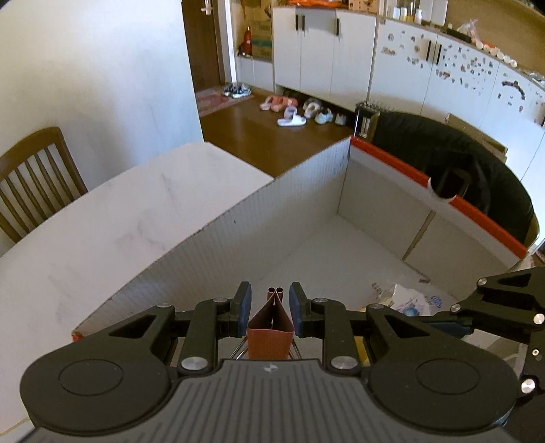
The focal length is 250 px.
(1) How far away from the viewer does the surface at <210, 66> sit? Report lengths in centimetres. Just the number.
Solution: 241.2
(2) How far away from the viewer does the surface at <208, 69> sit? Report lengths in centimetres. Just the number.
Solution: 243.1
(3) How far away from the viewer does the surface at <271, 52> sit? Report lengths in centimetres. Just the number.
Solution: 196.2
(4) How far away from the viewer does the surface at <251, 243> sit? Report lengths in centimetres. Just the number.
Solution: 20.2
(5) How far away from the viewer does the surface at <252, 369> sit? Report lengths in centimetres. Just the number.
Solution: 5.9
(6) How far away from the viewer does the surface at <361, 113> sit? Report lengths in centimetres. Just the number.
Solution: 153.2
